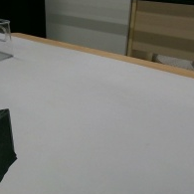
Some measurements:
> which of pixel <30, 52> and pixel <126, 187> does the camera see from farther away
Farther: pixel <30, 52>
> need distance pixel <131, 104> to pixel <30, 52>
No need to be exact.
Somewhere around 301mm.
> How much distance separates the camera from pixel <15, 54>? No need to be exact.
Depth: 487mm.
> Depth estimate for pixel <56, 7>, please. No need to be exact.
The depth is 1740mm.
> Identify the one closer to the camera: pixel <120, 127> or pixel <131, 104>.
Pixel <120, 127> is the nearer one.
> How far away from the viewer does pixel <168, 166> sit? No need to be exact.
That's 209mm.
